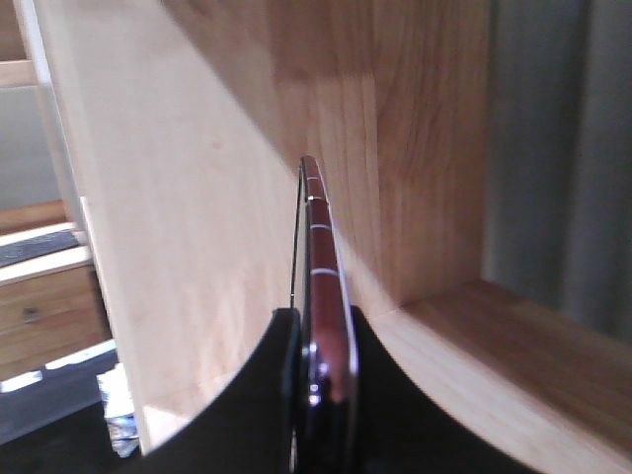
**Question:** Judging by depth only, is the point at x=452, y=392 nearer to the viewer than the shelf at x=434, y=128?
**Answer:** Yes

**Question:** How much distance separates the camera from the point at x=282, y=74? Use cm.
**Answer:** 32.4cm

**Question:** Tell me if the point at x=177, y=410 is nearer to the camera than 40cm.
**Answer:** Yes

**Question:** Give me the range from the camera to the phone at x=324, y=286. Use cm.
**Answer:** 9.1cm

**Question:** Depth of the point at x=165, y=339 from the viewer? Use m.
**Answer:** 0.321m

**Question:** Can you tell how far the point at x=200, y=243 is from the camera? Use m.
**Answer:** 0.318m

